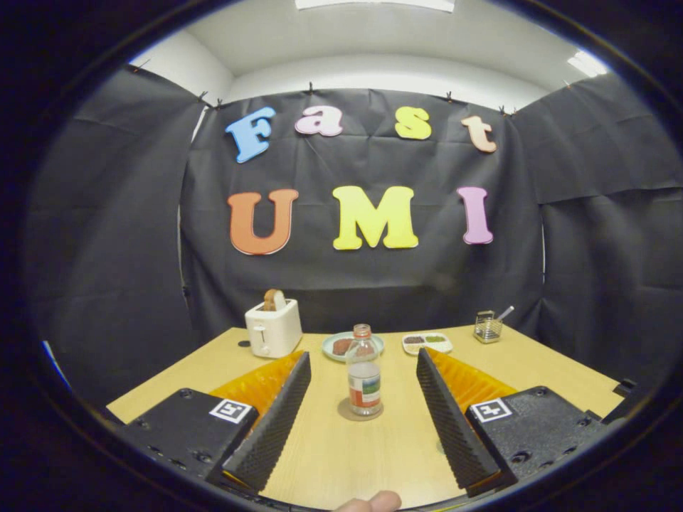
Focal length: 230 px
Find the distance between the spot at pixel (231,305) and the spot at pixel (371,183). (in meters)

about 0.842 m

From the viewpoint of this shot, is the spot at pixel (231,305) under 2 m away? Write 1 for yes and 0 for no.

1

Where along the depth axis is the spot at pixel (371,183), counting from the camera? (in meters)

about 0.930 m

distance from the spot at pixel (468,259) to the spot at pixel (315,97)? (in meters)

about 1.207 m

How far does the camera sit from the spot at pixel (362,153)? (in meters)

about 0.938 m

